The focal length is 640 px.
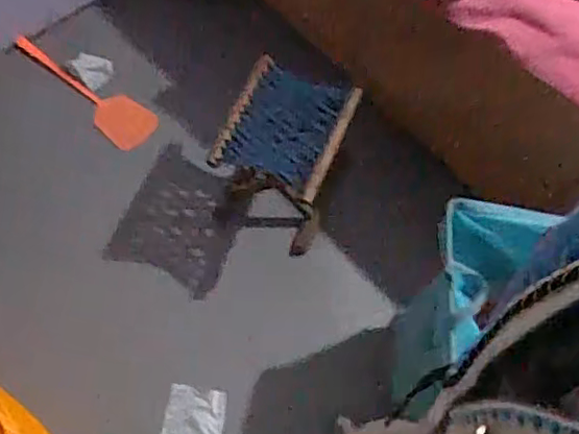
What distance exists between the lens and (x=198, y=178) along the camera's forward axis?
60.79 inches

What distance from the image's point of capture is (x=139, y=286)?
172.0 centimetres

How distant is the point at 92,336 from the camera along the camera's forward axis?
5.801 feet

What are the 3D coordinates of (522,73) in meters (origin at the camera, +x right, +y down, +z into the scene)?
(0.483, -0.297, 1.350)

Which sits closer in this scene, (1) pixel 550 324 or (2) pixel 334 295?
(1) pixel 550 324

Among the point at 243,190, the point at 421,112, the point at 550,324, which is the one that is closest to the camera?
the point at 550,324

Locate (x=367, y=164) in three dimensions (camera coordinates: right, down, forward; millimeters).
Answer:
(176, -118, 1449)

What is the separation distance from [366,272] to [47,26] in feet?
3.226

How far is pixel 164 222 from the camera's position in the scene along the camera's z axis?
150.4 cm

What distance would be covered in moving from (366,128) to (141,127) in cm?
58.2

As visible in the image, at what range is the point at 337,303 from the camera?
5.466 feet

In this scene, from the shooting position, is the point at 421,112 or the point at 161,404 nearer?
the point at 421,112

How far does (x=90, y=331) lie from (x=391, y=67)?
1.092 m

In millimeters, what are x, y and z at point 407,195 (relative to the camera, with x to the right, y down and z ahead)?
(282, -50, 1542)

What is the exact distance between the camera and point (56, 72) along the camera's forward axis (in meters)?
1.656

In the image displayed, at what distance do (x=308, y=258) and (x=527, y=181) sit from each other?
568mm

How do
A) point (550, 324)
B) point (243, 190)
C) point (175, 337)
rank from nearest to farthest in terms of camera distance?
point (550, 324)
point (243, 190)
point (175, 337)

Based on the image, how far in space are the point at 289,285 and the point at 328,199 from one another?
28.5 cm

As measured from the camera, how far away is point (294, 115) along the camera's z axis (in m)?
1.346

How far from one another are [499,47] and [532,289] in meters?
1.027

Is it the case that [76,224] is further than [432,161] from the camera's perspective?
Yes

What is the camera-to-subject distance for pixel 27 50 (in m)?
1.697

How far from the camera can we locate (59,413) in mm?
1797
